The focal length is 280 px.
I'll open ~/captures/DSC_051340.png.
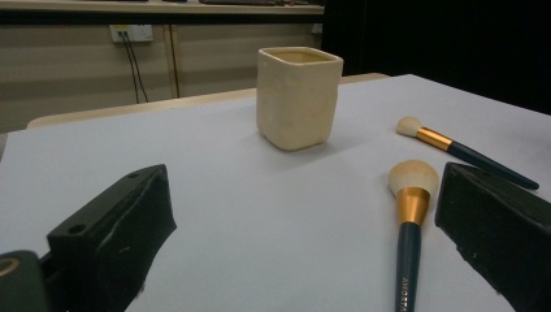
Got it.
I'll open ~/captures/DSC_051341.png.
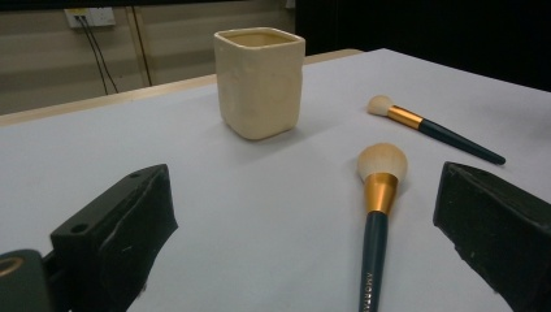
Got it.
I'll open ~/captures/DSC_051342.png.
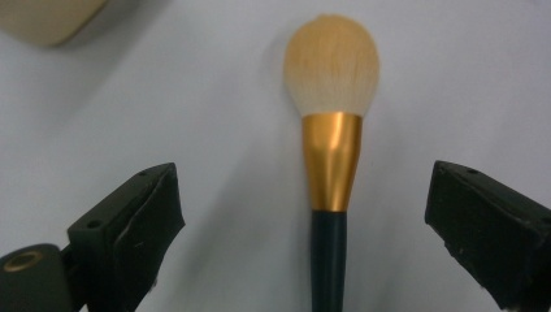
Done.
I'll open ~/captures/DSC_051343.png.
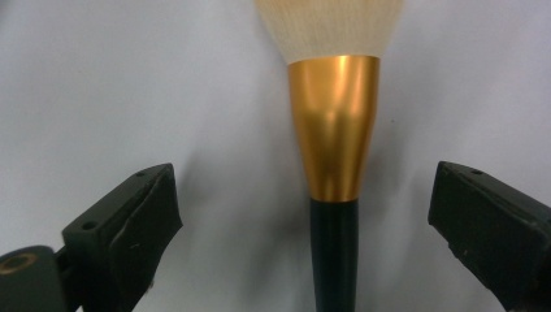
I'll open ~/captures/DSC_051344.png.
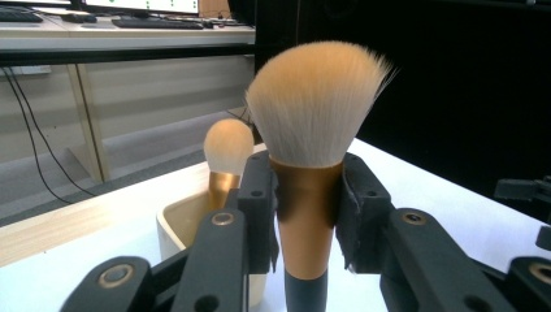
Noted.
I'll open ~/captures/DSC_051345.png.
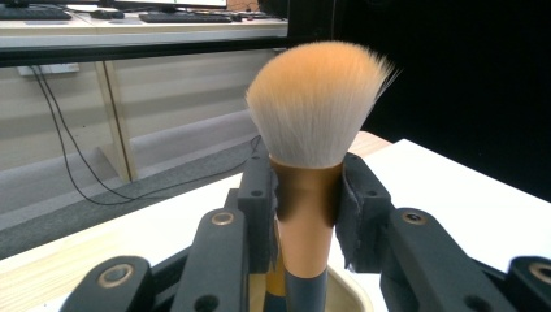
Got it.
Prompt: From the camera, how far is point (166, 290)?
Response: approx. 0.062 meters

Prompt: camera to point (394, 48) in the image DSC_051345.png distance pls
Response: approx. 1.127 meters

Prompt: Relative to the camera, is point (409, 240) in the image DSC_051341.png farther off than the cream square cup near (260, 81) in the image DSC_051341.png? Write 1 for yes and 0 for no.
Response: 0

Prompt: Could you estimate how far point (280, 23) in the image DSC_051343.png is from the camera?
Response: approx. 0.083 meters

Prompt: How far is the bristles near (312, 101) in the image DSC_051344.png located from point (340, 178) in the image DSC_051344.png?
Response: approx. 0.027 meters

